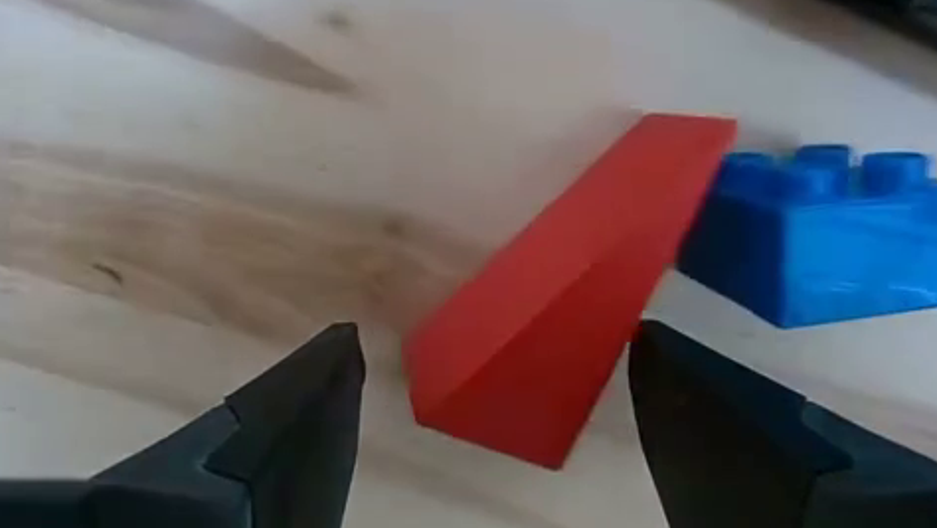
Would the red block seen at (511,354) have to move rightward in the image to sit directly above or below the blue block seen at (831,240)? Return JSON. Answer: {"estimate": "yes"}
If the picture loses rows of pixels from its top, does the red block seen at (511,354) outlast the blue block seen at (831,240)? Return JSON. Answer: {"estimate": "yes"}
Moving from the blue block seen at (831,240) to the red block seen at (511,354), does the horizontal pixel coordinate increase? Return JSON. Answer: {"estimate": "no"}
